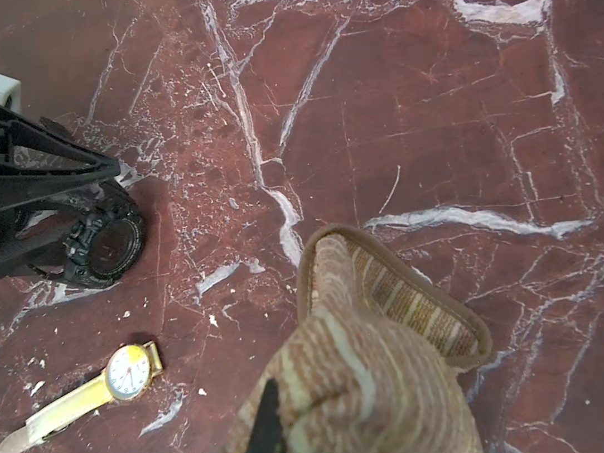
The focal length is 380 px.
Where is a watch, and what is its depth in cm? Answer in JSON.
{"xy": [133, 368], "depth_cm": 24.2}
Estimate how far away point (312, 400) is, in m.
0.075
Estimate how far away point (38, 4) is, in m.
0.392
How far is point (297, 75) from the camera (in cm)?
29.8
